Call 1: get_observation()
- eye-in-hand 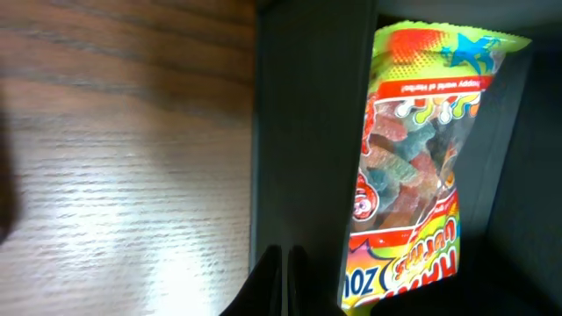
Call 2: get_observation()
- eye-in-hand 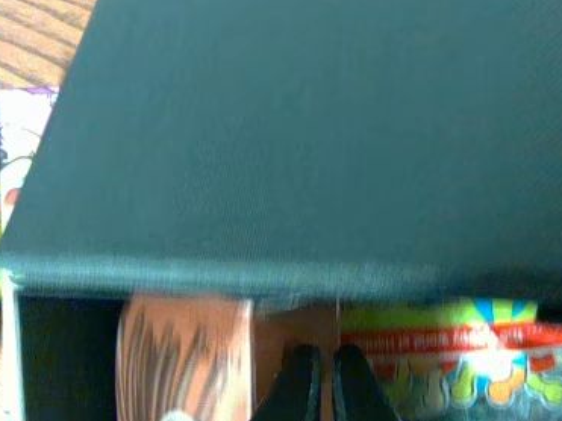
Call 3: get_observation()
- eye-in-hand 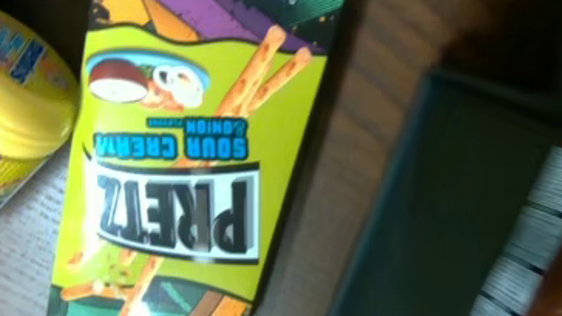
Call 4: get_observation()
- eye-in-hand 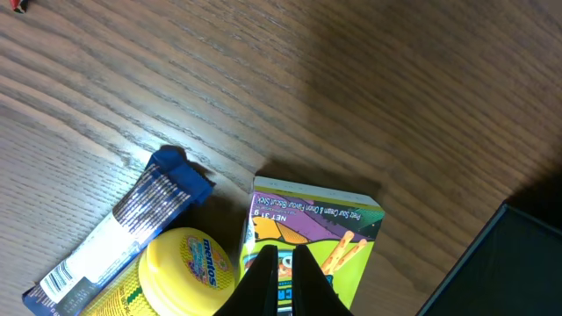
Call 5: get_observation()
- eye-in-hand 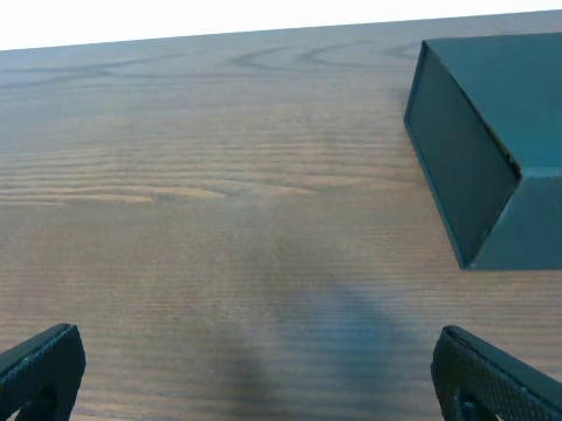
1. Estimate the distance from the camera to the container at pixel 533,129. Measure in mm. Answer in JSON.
{"value_mm": 221}
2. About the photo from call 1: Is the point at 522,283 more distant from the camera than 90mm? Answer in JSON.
{"value": true}
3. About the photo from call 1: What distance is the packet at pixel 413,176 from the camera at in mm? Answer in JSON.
{"value_mm": 152}
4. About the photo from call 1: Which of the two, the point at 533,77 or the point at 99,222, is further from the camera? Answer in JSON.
{"value": "point at 533,77"}
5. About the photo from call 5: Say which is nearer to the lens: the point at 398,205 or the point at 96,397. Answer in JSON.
{"value": "point at 96,397"}
